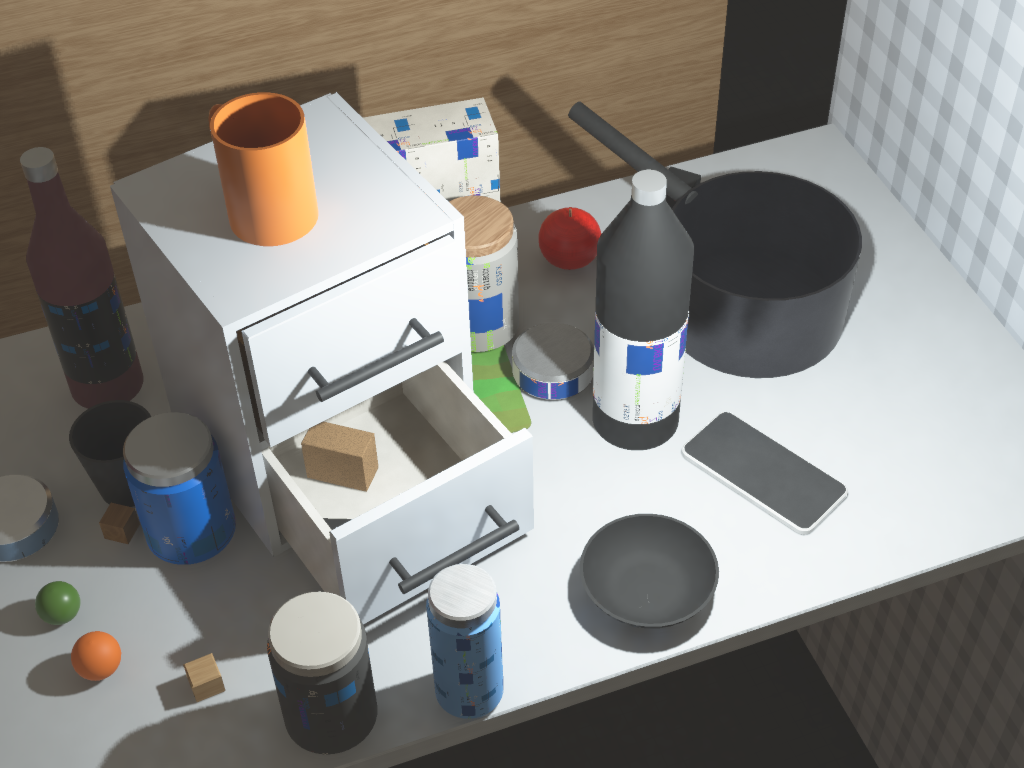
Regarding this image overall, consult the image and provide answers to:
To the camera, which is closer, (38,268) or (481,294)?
(38,268)

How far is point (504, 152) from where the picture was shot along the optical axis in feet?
7.173

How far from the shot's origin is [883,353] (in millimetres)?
1631

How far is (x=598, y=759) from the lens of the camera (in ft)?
7.669

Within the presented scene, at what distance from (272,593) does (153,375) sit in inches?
12.63

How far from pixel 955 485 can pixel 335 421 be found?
0.613m

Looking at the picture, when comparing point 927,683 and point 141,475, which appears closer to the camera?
point 141,475

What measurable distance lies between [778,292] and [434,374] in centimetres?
43.1

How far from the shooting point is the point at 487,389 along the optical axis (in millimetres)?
1605

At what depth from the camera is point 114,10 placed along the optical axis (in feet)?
5.971

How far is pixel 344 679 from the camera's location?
1.245m

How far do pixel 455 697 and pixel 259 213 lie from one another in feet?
1.440

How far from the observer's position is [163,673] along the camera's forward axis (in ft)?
4.530

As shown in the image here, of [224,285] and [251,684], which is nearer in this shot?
[224,285]

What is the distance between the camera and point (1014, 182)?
156.3cm

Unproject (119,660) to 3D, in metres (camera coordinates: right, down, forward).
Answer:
(-0.347, 0.244, 1.367)

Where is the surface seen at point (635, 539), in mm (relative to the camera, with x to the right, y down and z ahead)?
(116, 146, 1453)
